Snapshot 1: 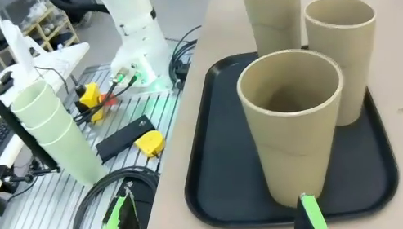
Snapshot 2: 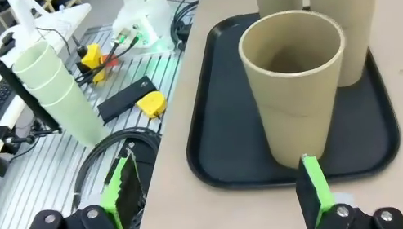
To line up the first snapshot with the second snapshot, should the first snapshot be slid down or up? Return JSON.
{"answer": "up"}
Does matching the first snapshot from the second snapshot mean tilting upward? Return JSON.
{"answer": "yes"}
